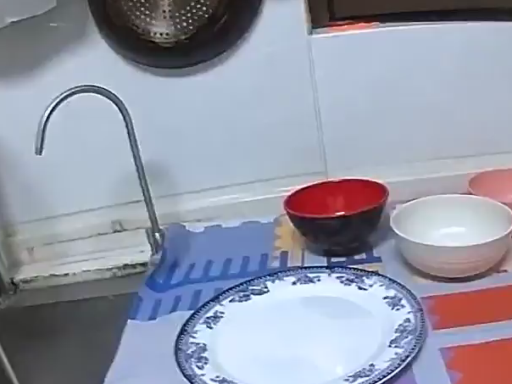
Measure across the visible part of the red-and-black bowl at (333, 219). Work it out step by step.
True size ~ 9.5 cm
Opposite edges: (288, 217), (381, 217)
Size in the image = 381 - 288 = 93 px
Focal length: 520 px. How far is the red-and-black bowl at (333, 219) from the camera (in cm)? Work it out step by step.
Distance from the camera = focal length * true size / size in the image = 520 * 9.5 / 93 = 53.1 cm
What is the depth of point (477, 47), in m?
0.603
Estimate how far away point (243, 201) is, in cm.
66.9
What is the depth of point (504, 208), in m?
0.511
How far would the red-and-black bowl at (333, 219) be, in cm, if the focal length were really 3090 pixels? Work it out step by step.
Distance from the camera = focal length * true size / size in the image = 3090 * 9.5 / 93 = 315.6 cm
